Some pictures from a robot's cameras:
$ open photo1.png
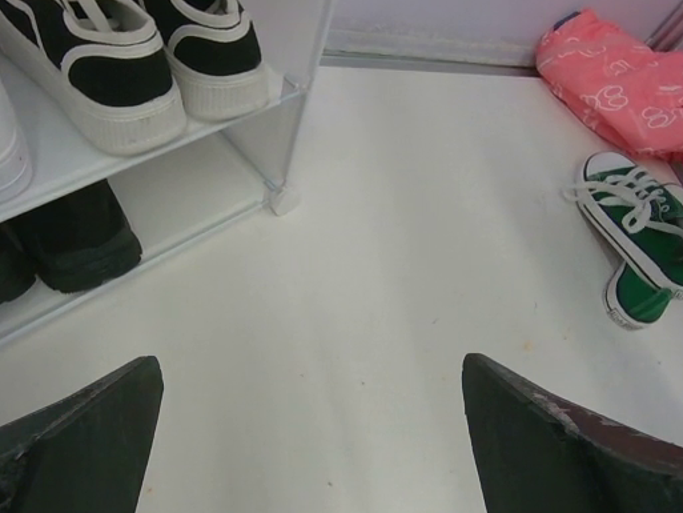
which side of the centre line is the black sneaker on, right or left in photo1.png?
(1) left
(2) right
1
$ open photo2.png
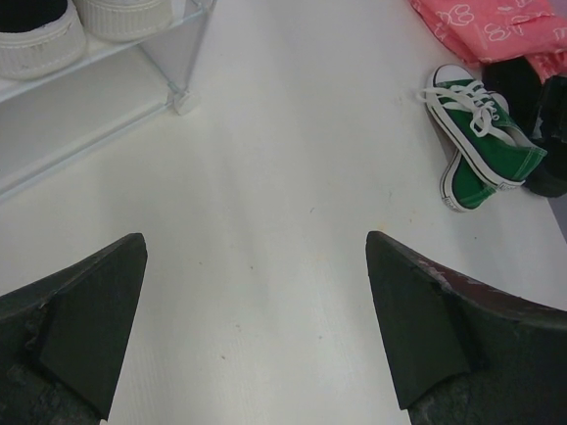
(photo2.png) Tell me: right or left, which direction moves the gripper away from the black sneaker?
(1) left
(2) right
2
